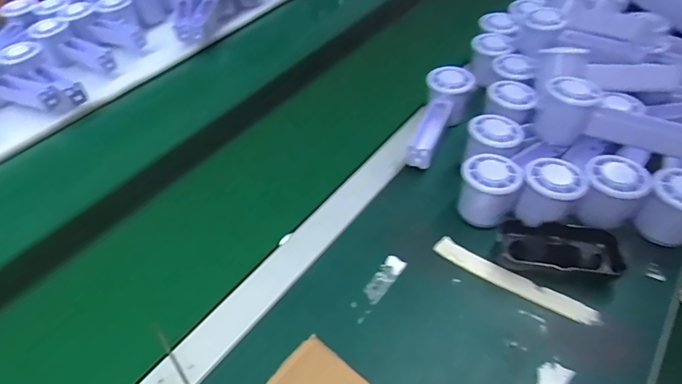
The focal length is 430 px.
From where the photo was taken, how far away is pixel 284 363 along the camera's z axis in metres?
0.372

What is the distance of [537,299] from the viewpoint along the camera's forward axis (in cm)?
39.9

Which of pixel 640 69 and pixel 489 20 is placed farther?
pixel 489 20

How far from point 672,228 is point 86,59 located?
0.811 metres

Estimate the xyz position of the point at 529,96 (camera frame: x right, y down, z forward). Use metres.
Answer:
(0.223, -0.113, 0.510)

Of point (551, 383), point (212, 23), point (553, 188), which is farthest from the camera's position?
point (212, 23)

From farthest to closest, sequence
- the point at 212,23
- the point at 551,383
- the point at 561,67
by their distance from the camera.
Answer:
1. the point at 212,23
2. the point at 561,67
3. the point at 551,383

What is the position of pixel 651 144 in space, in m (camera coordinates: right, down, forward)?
(0.325, -0.050, 0.452)

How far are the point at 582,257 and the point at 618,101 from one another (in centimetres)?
19.9

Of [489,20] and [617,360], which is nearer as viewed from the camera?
[617,360]

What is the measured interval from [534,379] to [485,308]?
69mm

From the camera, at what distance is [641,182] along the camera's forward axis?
0.407 metres

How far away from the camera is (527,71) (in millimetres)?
542

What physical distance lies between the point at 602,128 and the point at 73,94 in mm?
678

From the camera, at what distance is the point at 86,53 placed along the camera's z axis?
688 mm

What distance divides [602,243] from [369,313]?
23.5 centimetres

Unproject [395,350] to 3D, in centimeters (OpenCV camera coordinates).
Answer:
(4.8, 13.8, 37.5)

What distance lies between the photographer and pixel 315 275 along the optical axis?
420mm

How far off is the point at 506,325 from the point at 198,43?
2.106ft

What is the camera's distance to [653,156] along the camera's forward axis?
0.458m

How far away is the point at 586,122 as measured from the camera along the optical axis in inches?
18.15

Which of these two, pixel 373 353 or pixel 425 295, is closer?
pixel 373 353

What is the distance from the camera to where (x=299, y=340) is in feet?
1.269
